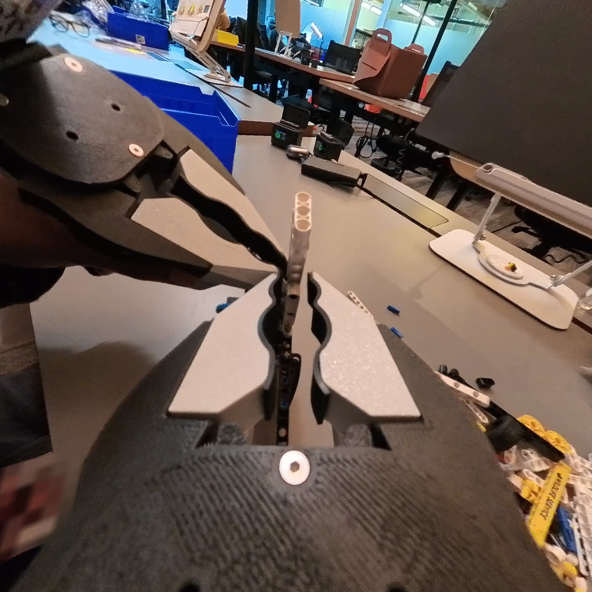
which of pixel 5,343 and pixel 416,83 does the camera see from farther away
pixel 416,83
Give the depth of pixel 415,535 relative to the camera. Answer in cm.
4.2 cm
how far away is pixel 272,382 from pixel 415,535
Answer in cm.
4.4 cm
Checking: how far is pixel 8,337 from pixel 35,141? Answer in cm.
118.2 cm
